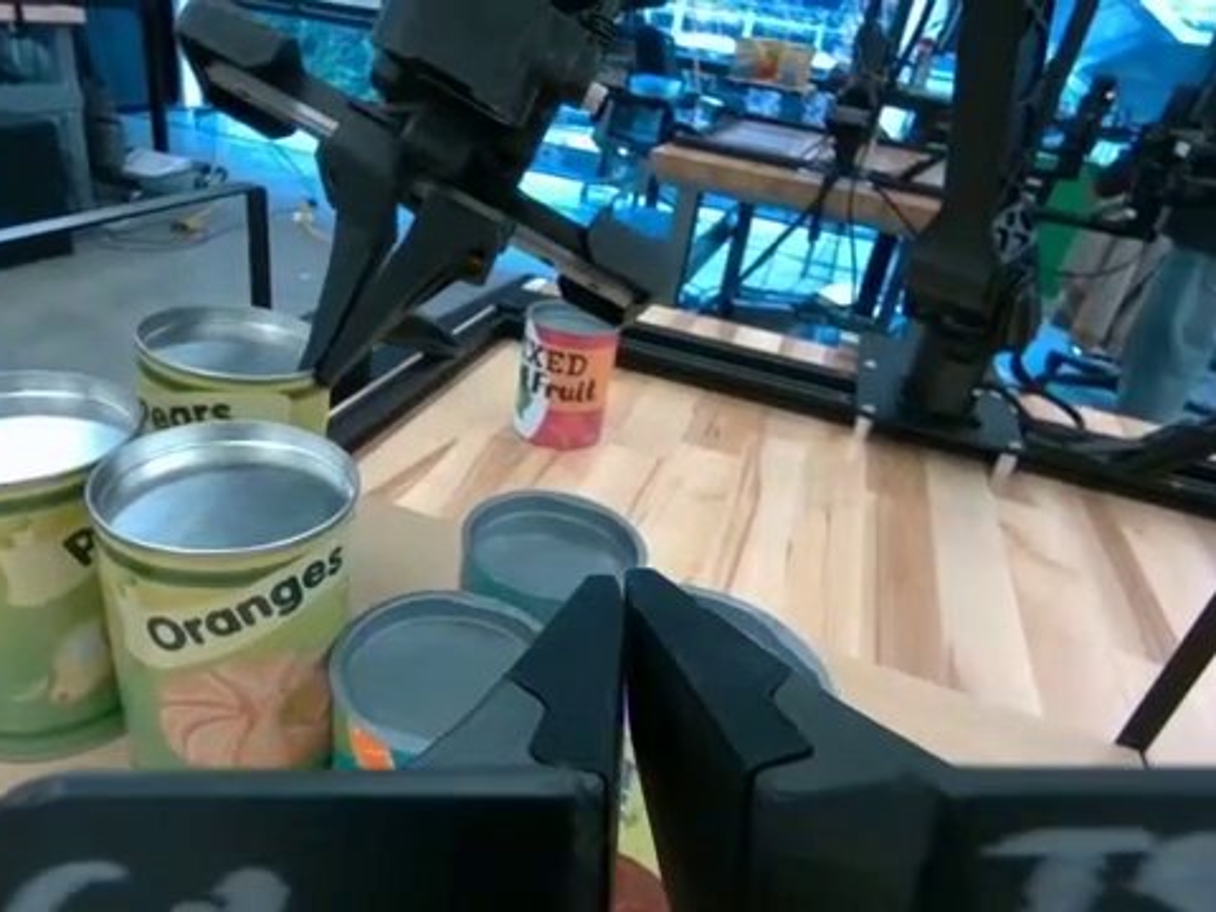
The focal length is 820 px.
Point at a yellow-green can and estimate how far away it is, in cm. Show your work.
Location: (221, 497)
Endpoints: (105, 592), (348, 597)
Span in pixels = sqrt((348 - 105)^2 + (597 - 592)^2) = 243 px
Real span ≈ 5.9 cm
Depth = focal length * real span / span in pixels = 820 * 5.9 / 243 = 19.9 cm
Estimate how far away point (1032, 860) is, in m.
0.036
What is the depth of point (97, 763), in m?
0.248
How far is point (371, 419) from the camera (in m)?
0.543
